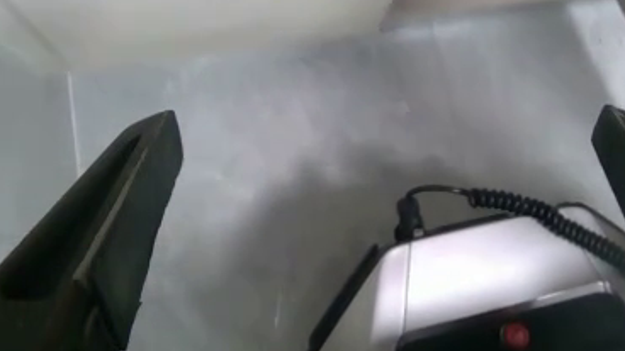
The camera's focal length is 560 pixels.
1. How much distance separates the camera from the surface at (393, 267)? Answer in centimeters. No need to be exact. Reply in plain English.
The estimated depth of the surface at (393, 267) from the camera is 57 centimeters.
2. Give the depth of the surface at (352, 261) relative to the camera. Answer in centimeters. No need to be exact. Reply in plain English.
From the lens, the surface at (352, 261) is about 82 centimeters away.
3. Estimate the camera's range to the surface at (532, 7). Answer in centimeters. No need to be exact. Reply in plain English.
The z-distance from the camera to the surface at (532, 7) is 90 centimeters.
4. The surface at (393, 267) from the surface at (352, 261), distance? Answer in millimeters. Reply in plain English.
In the real scene, the surface at (393, 267) and the surface at (352, 261) are separated by 253 millimeters, point to point.
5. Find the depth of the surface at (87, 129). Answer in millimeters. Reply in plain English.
The surface at (87, 129) lies at roughly 799 millimeters from the camera.
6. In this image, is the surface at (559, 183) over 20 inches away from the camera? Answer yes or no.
Yes
